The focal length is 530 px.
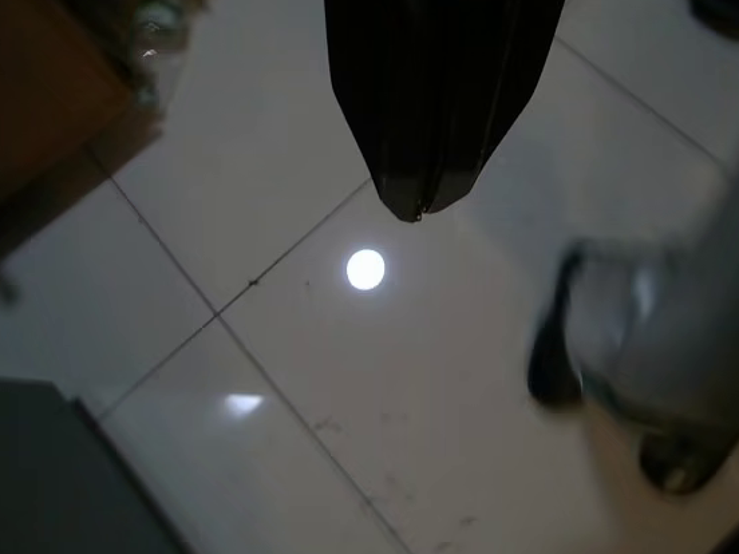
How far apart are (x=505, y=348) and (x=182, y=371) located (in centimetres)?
39.0

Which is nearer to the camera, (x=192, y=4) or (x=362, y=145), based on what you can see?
(x=362, y=145)

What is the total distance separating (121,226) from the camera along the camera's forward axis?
2.372ft

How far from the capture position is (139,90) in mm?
707

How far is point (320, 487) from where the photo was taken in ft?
2.004

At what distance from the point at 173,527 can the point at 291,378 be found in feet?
0.702

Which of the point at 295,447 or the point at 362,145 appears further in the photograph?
the point at 295,447

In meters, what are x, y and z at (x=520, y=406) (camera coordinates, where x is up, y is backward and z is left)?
(-0.147, -0.601, -0.171)

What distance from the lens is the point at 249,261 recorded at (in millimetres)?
674

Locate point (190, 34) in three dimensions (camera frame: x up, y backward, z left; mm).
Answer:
(351, -761, 258)

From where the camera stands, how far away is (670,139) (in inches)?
25.17

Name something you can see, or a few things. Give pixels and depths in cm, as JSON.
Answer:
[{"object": "white tile floor", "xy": [348, 384], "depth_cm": 63.0}]

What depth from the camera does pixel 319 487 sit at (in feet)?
2.004

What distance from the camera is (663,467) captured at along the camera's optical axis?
566 millimetres

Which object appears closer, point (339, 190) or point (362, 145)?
point (362, 145)

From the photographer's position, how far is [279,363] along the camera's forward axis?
2.111 feet

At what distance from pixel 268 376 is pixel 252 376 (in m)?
0.019

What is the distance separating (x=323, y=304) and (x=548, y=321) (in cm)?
26.7
